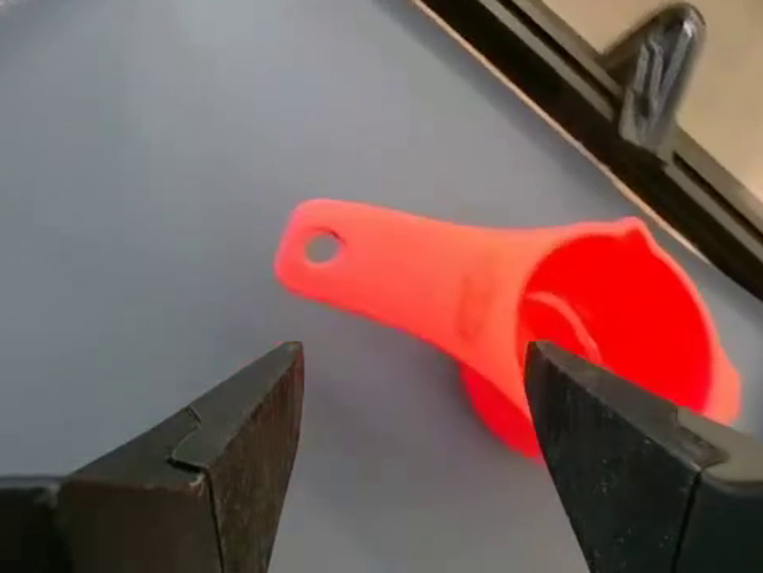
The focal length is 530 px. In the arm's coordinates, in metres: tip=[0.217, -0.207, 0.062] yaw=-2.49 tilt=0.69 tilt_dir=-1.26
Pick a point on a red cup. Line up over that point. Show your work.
Red cup: pixel (543, 324)
Where the gripper would land: (347, 399)
Offset right in the picture ≈ 0.068 m
Offset up in the picture ≈ 0.027 m
Picture right, in the arm's axes = (cos(yaw), sin(yaw)) = (cos(-2.49), sin(-2.49)) = (-0.795, -0.606)
Picture up, in the arm's axes = (-sin(yaw), cos(yaw)) = (0.606, -0.795)
Move = offset right × picture right + offset up × picture up = 0.068 × (-0.795, -0.606) + 0.027 × (0.606, -0.795) = (-0.038, -0.063) m
Goal = tip + move = (0.217, -0.207) + (-0.038, -0.063) = (0.179, -0.270) m
Distance to move = √((-0.038)² + (-0.063)²) = 0.074 m
Lined up before the move (within 0.02 m)? 0.074 ≥ 0.02, so no
